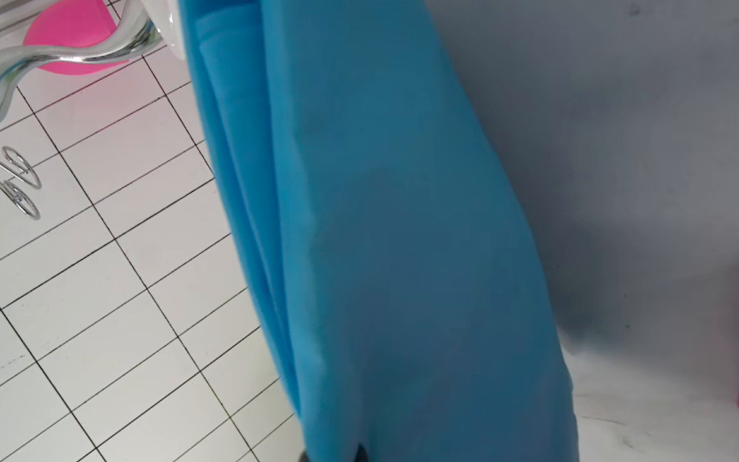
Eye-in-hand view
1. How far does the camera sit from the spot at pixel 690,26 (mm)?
Roughly 135 millimeters from the viewpoint.
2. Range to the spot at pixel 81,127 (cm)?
About 57.2 centimeters from the camera.
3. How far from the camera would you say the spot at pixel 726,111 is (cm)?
13.9 centimeters.
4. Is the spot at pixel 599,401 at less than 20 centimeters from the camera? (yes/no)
No
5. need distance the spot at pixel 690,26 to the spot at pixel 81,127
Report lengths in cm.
They're about 67.4 centimeters apart.
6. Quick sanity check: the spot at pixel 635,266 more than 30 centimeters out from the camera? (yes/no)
No
